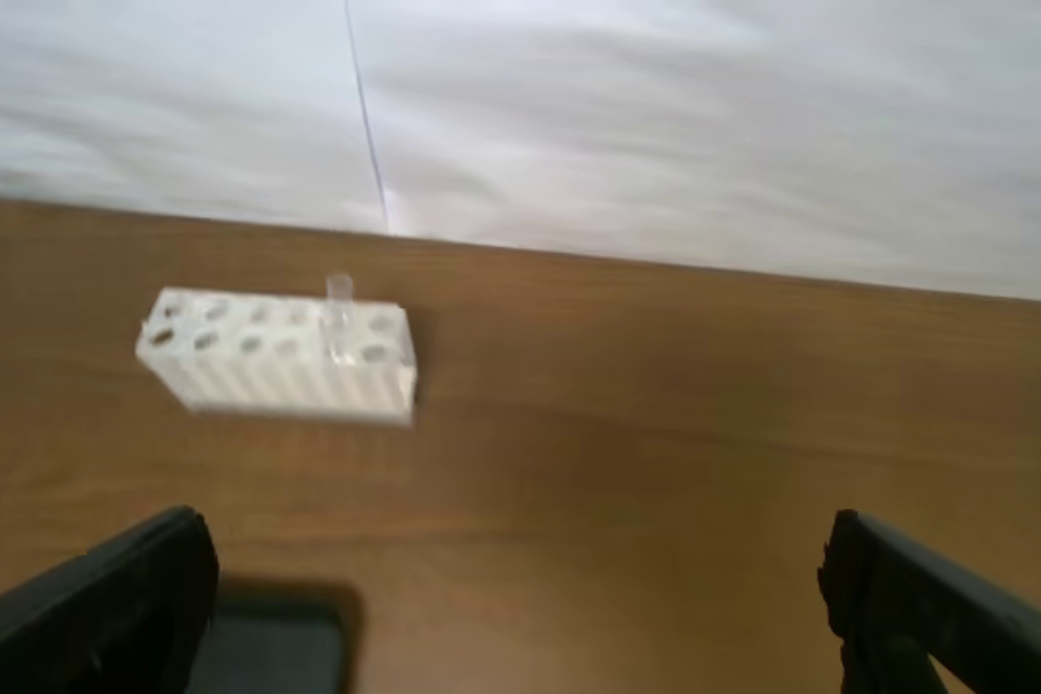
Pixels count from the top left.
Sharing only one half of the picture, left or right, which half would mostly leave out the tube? right
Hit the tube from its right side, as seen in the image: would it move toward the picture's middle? no
